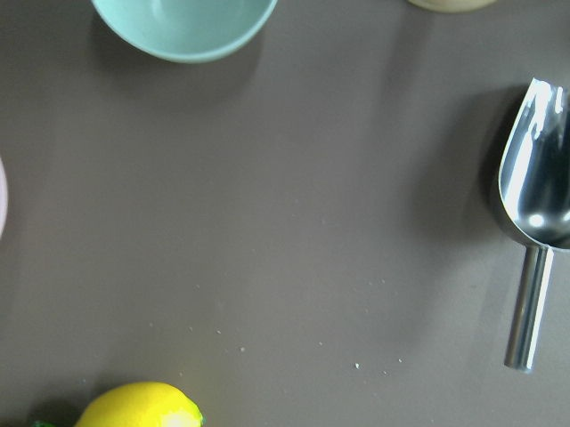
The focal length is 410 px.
Need depth of point x=357, y=331 from the camera. (in cm) A rough figure will do. Number only.
35
Please give distance of point x=152, y=343 from point x=469, y=140. (in cm) A rough figure will do. Number only.
32
Estimate the camera's range to point x=220, y=180. (in cm) A rough figure will do. Number only.
34
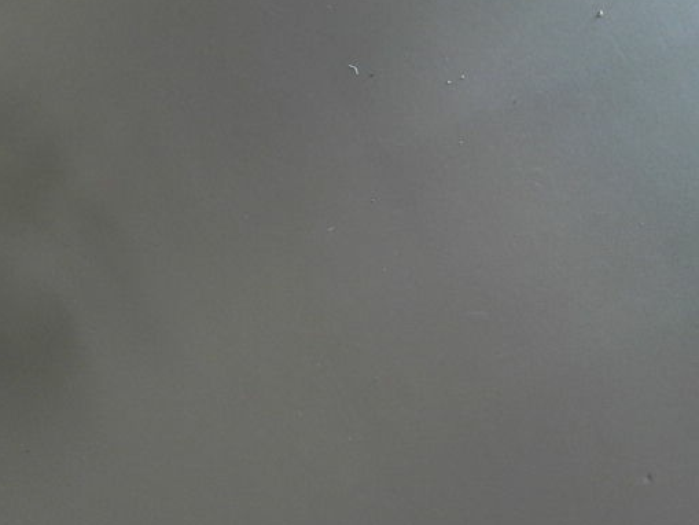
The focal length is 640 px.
Need depth of point x=549, y=90 from the camera. (in cm) A rough figure will do. Number only.
42
Please give distance of point x=216, y=54 from point x=492, y=66. (in cm) A rough figure will do. Number only.
17
Estimate the camera's range to point x=250, y=226. (in cm) A rough figure will do. Number only.
37
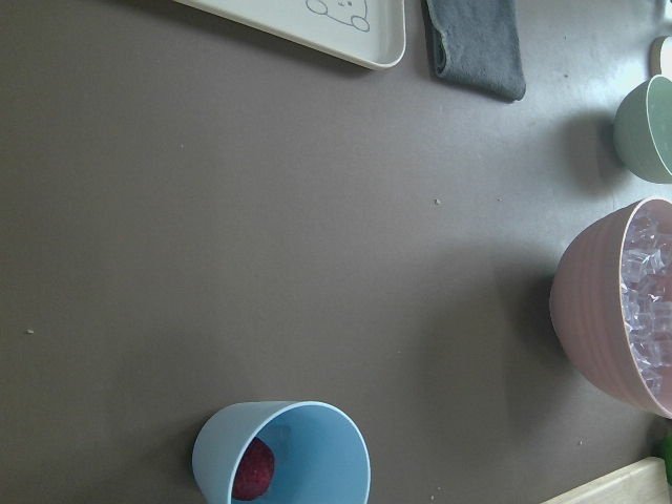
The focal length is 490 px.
Need depth of point x=662, y=59 from the camera. (in cm) A rough figure will do. Number only.
71
Please give distance of point x=337, y=200 from point x=466, y=485. (in cm) A rough figure will do. Number only.
25
Estimate the camera's range to point x=337, y=200. (in cm) A rough figure will do. Number only.
36
